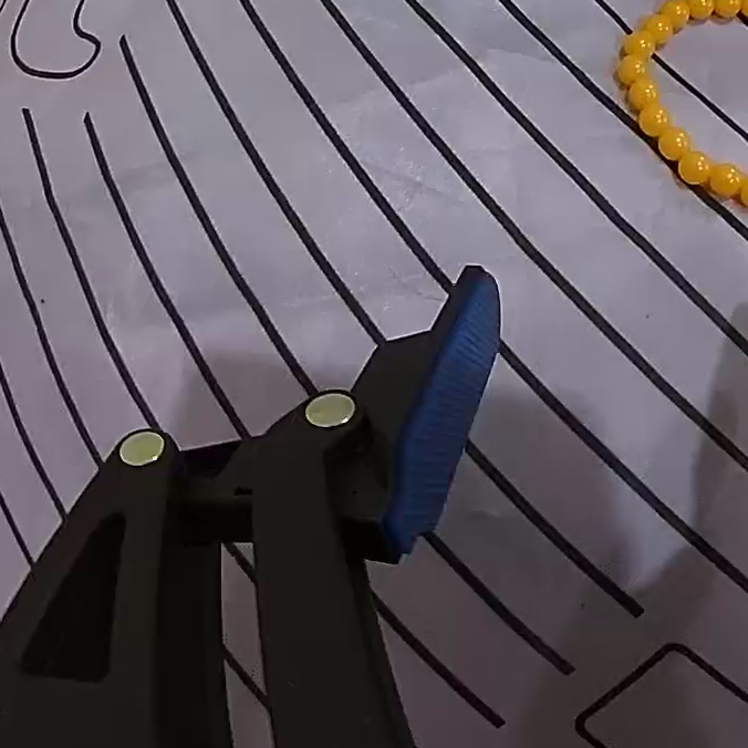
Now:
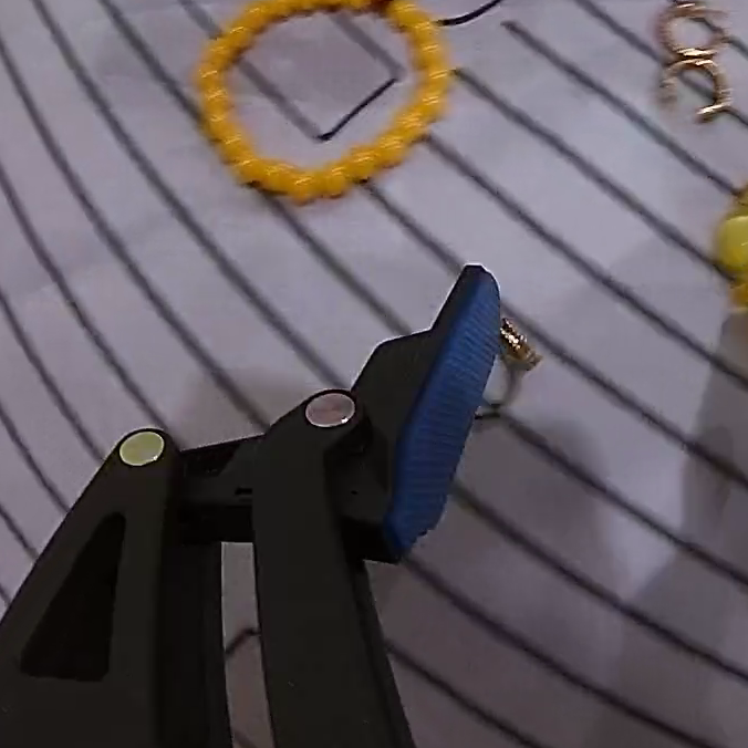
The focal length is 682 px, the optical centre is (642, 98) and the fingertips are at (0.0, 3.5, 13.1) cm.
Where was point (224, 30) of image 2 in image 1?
[636, 23]
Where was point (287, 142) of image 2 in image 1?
[729, 147]
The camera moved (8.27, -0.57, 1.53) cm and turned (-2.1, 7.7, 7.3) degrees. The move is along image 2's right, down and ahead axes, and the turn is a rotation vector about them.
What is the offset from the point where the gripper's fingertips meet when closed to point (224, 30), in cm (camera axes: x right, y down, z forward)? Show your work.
Match in image 1: (636, 23)
Lens distortion: too large to triangulate
Estimated depth ≈ 15.6 cm
Right of the camera ≈ -11.1 cm
Down from the camera ≈ -1.8 cm
Offset = (right, down, depth) - fingertips = (-11.1, -1.8, 15.6) - (0.0, 3.5, 13.1) = (-11.1, -5.3, 2.5) cm
Is that point where the fingertips would close? no
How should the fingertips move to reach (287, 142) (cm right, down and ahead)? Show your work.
Match in image 1: (729, 147)
Lens distortion: too large to triangulate
Estimated depth ≈ 14.5 cm
Right of the camera ≈ -8.4 cm
Down from the camera ≈ 1.0 cm
Offset = (right, down, depth) - fingertips = (-8.4, 1.0, 14.5) - (0.0, 3.5, 13.1) = (-8.4, -2.5, 1.4) cm
Is that point where the fingertips would close? no
